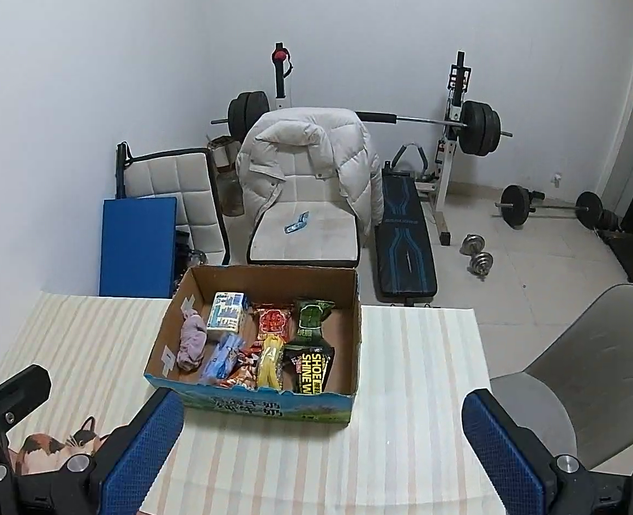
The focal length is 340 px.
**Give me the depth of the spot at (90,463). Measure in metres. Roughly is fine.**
0.06 m

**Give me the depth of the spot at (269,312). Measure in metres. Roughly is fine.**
0.62 m

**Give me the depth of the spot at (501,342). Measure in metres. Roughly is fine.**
1.34 m

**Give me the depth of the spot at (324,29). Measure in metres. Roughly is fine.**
1.61 m

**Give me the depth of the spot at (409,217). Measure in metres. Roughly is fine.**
1.72 m

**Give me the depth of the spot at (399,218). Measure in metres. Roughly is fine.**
1.72 m

